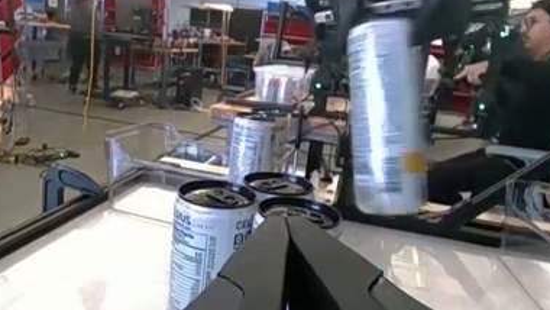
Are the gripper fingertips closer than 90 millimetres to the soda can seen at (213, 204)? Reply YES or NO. NO
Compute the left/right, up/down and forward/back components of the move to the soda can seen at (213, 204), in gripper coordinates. left: 33 millimetres, down: 79 millimetres, forward: 183 millimetres
